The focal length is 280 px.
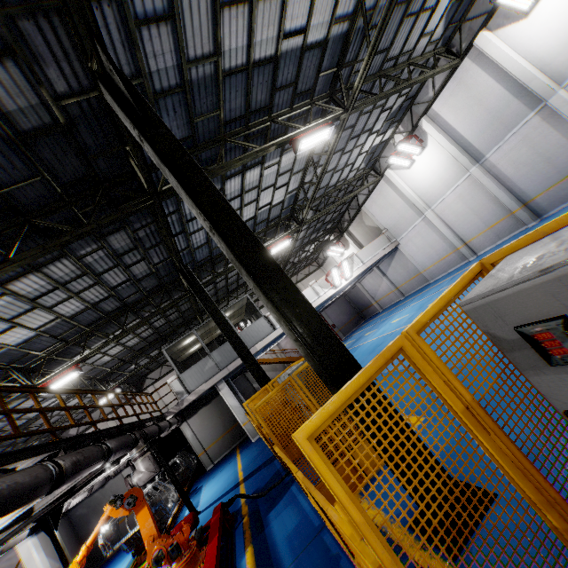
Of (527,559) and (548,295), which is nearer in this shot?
(548,295)

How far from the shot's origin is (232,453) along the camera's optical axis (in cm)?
1717

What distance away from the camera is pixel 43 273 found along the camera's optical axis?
28.9 feet

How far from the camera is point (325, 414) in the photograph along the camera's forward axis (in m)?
1.65

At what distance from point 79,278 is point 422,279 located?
2210cm

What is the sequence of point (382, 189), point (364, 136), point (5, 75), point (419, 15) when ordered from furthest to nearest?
1. point (382, 189)
2. point (364, 136)
3. point (419, 15)
4. point (5, 75)

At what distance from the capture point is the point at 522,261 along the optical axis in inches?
64.9

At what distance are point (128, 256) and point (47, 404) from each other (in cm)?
1352

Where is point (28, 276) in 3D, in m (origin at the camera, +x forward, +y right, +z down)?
(8.59, -7.71, -0.23)

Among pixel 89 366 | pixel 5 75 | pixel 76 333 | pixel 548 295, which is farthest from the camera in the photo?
pixel 89 366

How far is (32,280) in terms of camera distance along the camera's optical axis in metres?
8.81

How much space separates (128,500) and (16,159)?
24.6 ft

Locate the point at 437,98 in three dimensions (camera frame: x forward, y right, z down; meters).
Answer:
(14.73, 7.94, -9.65)

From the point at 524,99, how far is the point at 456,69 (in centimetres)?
337

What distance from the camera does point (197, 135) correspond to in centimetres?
839

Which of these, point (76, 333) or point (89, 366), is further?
point (89, 366)

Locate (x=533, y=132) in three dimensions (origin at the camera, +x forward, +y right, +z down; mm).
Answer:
(12516, 11010, -6668)

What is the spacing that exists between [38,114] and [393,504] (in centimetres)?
924

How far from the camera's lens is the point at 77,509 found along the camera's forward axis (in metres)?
16.2

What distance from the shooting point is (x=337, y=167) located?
657 inches

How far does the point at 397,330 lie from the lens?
587 inches

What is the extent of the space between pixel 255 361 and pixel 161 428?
15.2 ft
